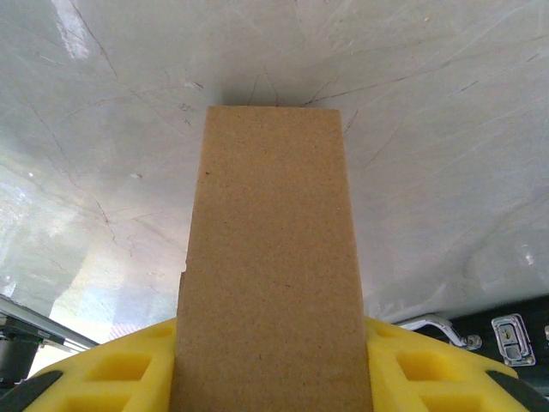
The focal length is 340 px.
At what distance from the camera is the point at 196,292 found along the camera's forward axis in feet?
0.25

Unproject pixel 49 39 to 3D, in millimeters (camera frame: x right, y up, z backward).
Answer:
(-60, 46, -90)

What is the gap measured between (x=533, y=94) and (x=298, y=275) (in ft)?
0.30

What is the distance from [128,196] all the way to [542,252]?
0.24 metres

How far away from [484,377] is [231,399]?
48mm

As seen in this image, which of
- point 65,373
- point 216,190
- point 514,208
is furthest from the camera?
point 514,208

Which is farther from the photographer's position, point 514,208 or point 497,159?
point 514,208

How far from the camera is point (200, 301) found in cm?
7.5

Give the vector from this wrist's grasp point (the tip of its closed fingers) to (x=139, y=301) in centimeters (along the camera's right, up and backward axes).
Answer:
(-13.3, -6.1, -24.8)

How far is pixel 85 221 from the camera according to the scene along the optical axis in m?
0.18

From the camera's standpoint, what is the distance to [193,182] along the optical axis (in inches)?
5.85

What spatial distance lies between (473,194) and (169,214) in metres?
0.15

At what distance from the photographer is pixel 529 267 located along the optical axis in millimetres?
224

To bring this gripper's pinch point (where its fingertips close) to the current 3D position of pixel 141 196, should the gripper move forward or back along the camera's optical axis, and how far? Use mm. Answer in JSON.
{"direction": "forward", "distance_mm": 68}

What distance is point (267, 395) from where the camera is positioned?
68mm

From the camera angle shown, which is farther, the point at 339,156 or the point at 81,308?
the point at 81,308

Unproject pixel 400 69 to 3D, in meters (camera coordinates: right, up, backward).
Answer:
(0.037, 0.039, -0.095)

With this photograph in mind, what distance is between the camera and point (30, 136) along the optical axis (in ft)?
0.41

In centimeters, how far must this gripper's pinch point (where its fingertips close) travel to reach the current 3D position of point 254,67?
7.5

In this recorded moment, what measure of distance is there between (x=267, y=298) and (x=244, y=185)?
0.03 meters

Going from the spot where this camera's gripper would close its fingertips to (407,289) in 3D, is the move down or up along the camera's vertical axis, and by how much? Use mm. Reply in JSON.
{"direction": "down", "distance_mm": 33}

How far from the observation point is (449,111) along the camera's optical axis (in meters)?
0.11

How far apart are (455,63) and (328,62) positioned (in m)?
0.04

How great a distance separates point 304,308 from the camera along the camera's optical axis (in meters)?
0.07

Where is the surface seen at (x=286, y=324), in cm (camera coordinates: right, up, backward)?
(0.4, -2.6, -7.3)

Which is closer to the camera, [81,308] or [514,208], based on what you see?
[514,208]

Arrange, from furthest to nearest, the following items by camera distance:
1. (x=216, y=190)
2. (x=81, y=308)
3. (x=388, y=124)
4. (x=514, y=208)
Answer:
1. (x=81, y=308)
2. (x=514, y=208)
3. (x=388, y=124)
4. (x=216, y=190)
